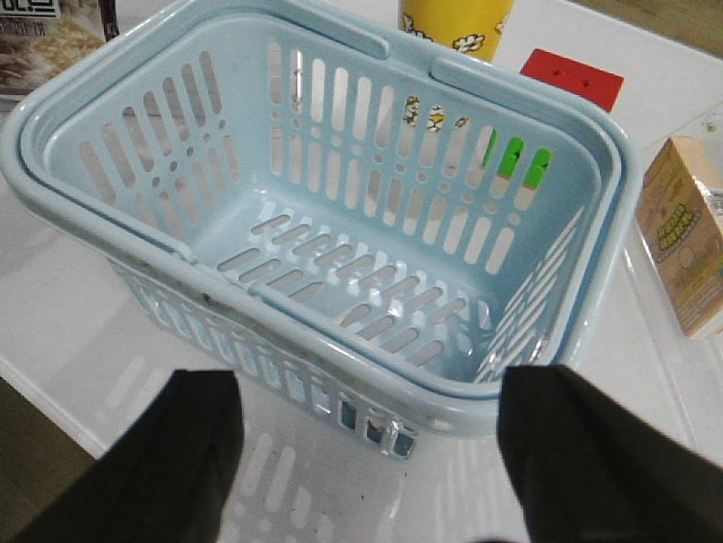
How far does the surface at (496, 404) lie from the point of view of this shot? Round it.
9 inches
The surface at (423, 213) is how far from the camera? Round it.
18 inches
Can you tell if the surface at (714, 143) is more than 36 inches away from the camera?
nope
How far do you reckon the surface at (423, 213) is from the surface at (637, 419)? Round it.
14 inches
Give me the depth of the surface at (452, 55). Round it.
14 inches
